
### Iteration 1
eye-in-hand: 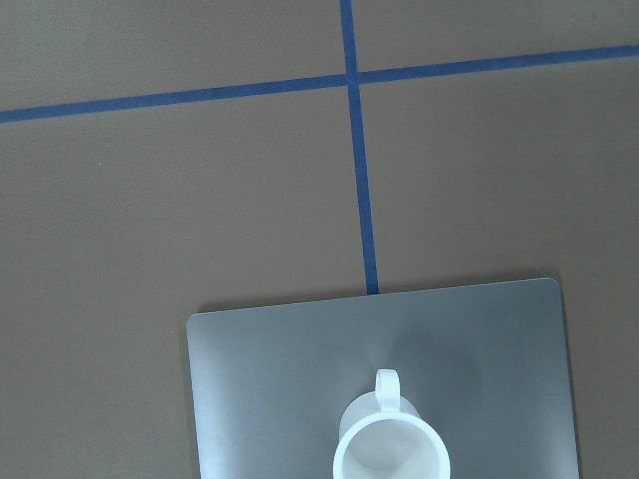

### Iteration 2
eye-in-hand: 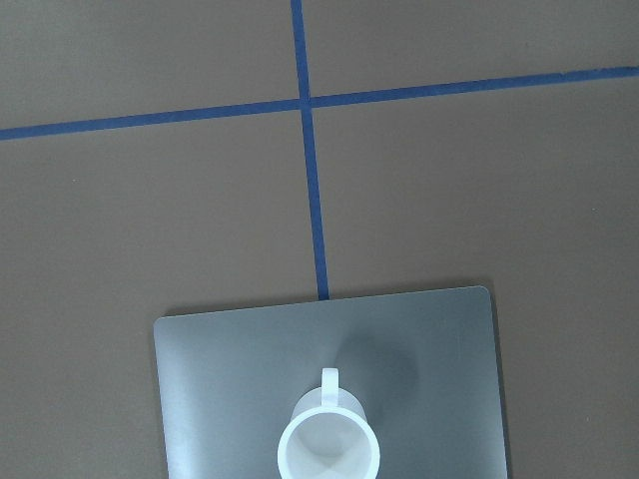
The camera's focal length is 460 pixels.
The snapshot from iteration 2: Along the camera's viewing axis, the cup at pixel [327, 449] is 16.5 in out.
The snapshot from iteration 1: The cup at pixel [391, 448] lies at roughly 14.8 in from the camera.
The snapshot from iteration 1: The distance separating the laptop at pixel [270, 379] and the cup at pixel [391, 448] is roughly 4.5 in.
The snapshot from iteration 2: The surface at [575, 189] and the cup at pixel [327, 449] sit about 13.0 in from each other.
